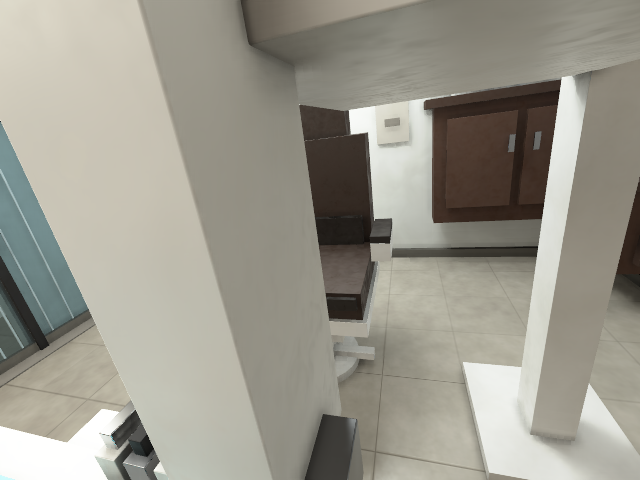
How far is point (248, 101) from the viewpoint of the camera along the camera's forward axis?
0.632 ft

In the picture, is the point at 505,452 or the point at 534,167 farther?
the point at 534,167

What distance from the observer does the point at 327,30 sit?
18.8cm

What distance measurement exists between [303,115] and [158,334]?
67.87 inches

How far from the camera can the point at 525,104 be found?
7.406 feet

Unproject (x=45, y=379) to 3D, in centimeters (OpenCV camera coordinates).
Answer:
(-194.9, 99.1, 208.5)

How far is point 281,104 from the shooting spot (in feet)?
0.801

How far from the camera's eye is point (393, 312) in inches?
90.44

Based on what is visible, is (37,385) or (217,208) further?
(37,385)

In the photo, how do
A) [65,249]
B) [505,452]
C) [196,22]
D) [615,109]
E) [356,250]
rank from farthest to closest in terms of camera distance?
[356,250] > [505,452] > [615,109] > [65,249] > [196,22]

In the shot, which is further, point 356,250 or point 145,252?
point 356,250

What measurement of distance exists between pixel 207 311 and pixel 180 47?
5.28 inches

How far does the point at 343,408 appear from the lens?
1.566 m

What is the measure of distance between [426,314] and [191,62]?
234.5 cm

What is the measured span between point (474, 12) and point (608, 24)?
200 millimetres

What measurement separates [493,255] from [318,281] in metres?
3.133

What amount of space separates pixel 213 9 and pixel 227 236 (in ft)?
0.405

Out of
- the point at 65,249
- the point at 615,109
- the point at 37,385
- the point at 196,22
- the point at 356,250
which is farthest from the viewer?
the point at 37,385

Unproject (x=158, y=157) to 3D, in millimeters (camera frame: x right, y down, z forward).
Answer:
(-77, -39, 139)

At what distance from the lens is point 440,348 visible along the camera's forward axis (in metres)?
1.880

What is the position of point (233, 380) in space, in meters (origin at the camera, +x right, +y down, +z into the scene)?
(-0.055, 0.089, 0.185)

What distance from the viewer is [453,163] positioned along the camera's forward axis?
2.501m

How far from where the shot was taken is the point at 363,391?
5.413 feet
